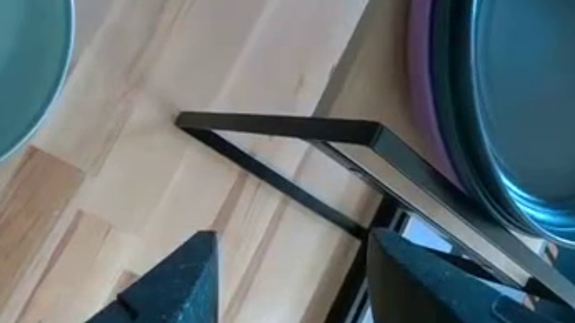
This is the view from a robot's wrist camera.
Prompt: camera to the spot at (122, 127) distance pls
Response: Around 33.3 centimeters.

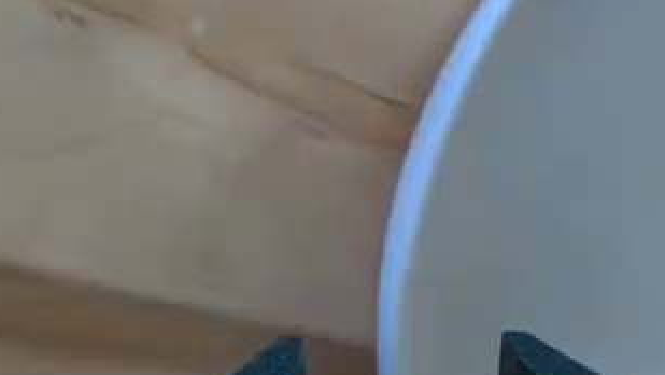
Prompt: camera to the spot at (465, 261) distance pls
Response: Around 13.9 centimeters.

